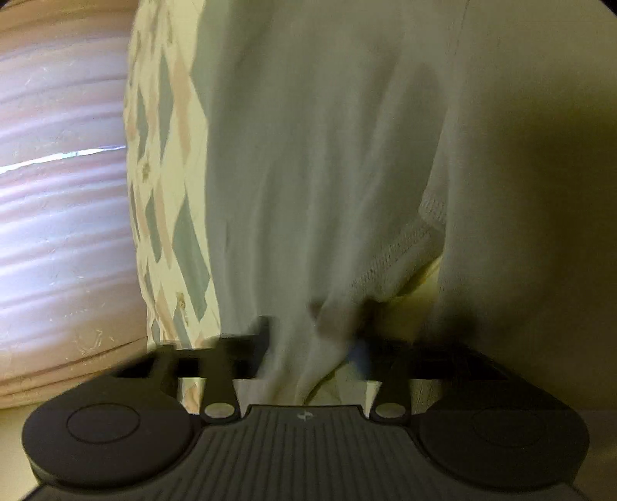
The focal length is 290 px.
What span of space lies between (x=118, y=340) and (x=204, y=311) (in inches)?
63.21

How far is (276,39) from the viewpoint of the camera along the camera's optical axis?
0.14 m

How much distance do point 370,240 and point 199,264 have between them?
281 mm

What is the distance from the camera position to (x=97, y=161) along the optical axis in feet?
3.79

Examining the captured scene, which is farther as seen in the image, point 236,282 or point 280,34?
point 236,282

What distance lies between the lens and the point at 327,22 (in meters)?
0.11

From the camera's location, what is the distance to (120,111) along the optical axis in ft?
3.73

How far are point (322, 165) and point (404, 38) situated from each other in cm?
7.8

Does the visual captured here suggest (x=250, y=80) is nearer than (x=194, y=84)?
Yes

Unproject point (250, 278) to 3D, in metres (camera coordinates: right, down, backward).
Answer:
(-0.043, 0.012, -0.220)

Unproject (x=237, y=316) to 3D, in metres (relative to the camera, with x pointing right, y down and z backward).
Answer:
(-0.064, 0.049, -0.257)

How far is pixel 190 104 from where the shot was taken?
0.885 feet

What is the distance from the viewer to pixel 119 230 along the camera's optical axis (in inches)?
53.40

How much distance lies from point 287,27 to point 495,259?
17.2 centimetres

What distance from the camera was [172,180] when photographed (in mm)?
382

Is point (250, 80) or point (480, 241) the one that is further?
point (250, 80)

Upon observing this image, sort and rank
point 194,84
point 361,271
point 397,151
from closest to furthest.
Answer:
point 397,151 → point 361,271 → point 194,84

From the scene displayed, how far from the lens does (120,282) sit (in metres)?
1.44

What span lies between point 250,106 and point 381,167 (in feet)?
0.39

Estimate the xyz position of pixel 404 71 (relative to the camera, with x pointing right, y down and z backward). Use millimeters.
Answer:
(40, -79, -94)

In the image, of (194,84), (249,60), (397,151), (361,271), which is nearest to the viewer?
(397,151)

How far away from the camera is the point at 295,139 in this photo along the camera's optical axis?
156 millimetres

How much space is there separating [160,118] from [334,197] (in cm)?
44.1
